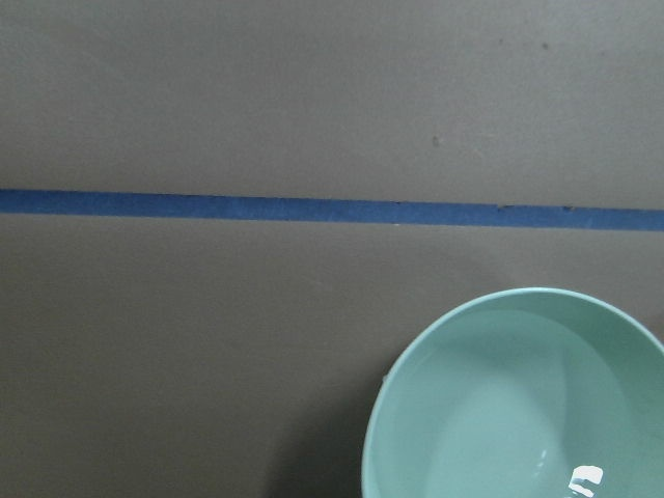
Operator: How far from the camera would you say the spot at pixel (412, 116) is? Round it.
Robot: Around 8 inches.
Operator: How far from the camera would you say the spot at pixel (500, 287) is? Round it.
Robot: Around 8 inches.
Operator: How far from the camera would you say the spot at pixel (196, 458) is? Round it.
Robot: Around 7 inches.
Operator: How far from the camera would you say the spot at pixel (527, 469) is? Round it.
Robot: Around 8 inches.
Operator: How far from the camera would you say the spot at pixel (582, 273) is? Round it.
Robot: Around 8 inches.
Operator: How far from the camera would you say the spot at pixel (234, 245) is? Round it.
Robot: Around 8 inches.
